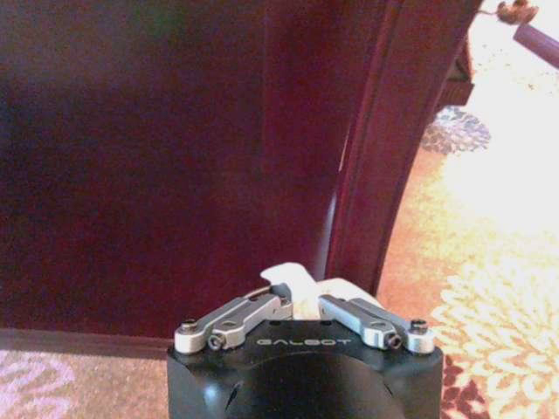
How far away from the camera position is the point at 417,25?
271mm

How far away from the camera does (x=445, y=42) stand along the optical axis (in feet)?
0.909

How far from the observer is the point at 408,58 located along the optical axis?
0.947ft

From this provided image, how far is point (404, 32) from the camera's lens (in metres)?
0.276

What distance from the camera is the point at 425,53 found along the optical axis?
0.935 feet
